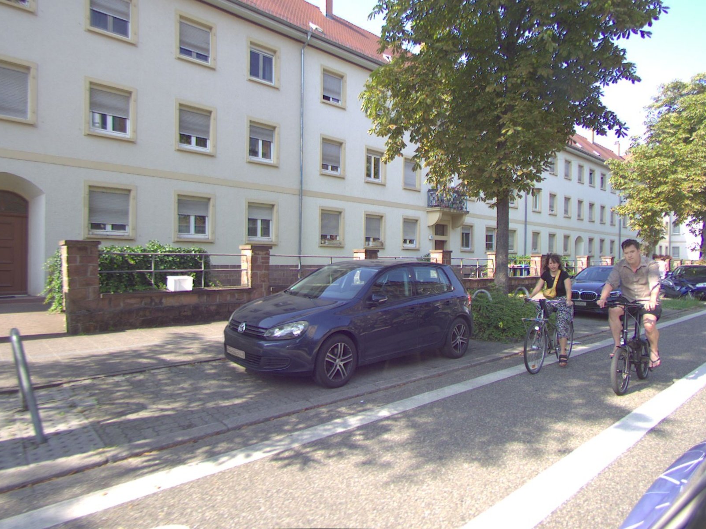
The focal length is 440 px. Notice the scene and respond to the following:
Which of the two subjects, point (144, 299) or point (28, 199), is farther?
point (28, 199)

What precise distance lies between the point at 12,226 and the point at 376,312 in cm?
1192

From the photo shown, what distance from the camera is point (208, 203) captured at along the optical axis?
50.4ft

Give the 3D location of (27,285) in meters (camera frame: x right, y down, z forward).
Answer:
(-9.46, 0.60, 12.10)

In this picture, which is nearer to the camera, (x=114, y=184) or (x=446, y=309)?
(x=446, y=309)

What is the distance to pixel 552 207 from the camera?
34291 mm

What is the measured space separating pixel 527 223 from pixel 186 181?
80.8ft

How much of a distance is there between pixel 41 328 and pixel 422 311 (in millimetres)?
6884

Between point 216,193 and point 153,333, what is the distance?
29.4 feet

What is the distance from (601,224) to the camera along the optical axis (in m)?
41.4

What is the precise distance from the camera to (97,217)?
508 inches

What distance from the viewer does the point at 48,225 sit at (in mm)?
11910

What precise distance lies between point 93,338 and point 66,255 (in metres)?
1.53

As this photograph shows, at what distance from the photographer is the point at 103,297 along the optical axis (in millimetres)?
7637

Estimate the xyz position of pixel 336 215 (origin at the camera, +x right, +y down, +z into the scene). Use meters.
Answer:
(-0.73, -2.13, 19.67)

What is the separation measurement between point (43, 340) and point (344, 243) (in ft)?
45.9

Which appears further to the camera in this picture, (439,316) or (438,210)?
(438,210)

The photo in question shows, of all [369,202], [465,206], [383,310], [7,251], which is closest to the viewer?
[383,310]

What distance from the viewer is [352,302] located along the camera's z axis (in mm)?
5471

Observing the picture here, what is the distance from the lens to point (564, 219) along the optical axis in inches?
1414

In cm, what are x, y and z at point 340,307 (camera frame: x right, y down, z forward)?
(-15, 50, 527)

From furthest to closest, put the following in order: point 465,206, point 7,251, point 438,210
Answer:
point 465,206 → point 438,210 → point 7,251

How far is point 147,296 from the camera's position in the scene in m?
8.16
